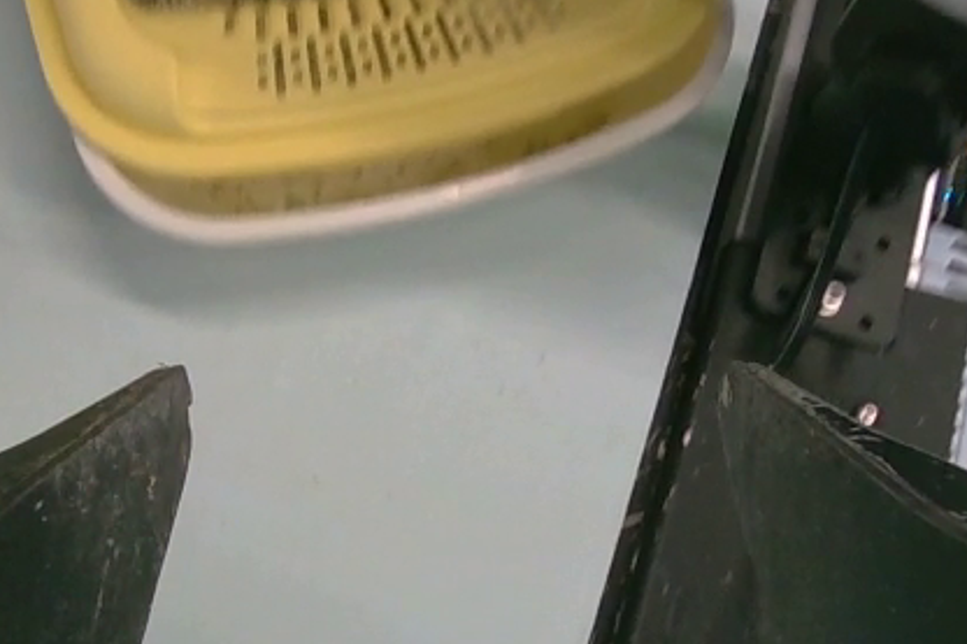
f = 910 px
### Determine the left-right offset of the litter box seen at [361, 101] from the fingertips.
It comes to 3.6cm left.

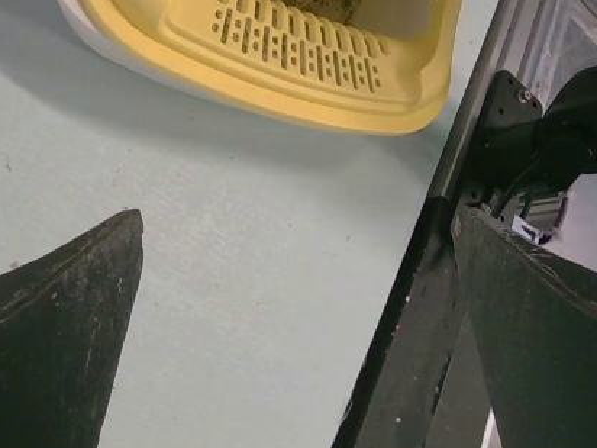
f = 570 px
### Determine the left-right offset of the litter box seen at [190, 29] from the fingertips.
It comes to 5.8cm left.

